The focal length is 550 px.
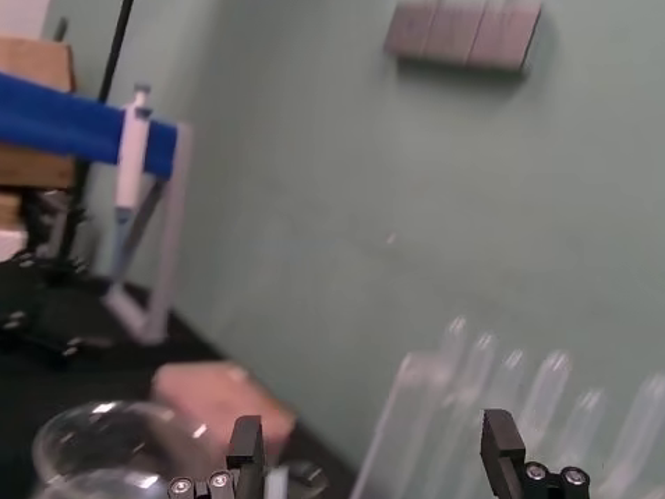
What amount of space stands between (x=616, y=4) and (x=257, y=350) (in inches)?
33.51

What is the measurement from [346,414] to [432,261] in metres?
0.309

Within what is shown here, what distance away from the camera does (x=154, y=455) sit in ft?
1.080

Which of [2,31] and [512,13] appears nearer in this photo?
[512,13]

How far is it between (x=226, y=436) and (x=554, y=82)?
2.015 feet

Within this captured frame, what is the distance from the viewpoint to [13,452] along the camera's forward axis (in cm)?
43.4

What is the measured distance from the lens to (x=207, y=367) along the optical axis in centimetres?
56.1

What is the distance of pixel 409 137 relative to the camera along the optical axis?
902 mm

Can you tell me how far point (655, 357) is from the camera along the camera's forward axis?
0.622 meters

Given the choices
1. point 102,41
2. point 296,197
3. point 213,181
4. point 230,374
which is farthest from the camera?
point 102,41

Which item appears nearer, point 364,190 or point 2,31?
point 364,190

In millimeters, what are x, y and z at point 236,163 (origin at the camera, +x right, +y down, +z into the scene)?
(-216, -193, 1234)

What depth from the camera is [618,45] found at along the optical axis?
68.3cm

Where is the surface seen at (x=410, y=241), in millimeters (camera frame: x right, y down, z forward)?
(125, -12, 880)

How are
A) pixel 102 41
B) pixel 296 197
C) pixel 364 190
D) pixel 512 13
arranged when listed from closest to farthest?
1. pixel 512 13
2. pixel 364 190
3. pixel 296 197
4. pixel 102 41

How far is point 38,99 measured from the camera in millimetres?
578

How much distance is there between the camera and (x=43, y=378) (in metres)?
0.547

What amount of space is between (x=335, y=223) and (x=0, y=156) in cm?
132.3

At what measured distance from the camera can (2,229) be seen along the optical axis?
65.20 inches

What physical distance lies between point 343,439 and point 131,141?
1.971ft

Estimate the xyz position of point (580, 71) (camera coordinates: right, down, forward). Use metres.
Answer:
(0.328, -0.235, 0.714)

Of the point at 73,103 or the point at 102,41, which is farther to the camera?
the point at 102,41

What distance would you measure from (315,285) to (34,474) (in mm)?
642
